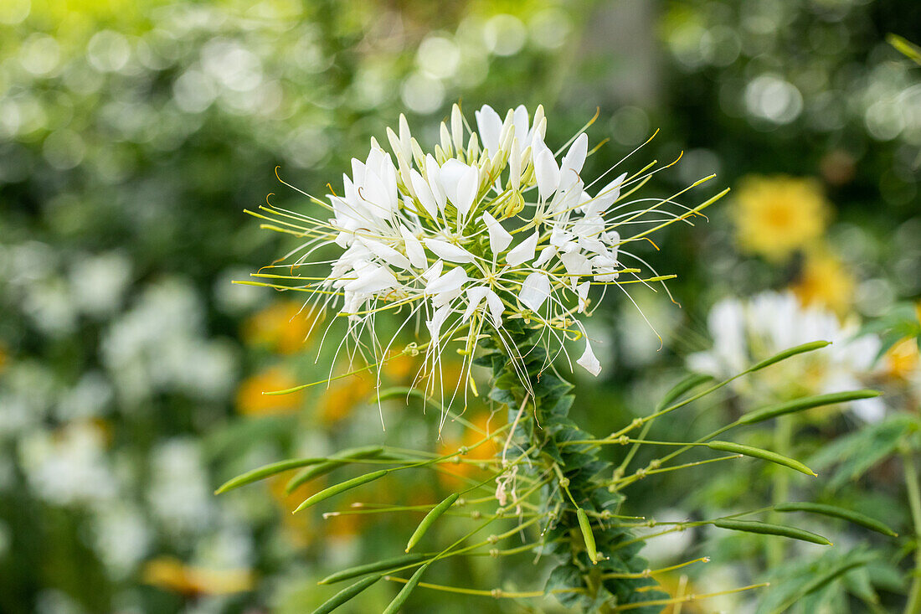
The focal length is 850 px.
the white petal at (460, 183) breadth (inches): 0.5
closest between the cleome flower at (475, 238) and the blurred white flower at (782, 332): cleome flower
the green seed pod at (805, 405) major axis length (inches): 1.9
length (the cleome flower at (475, 238)) (inches): 6.7
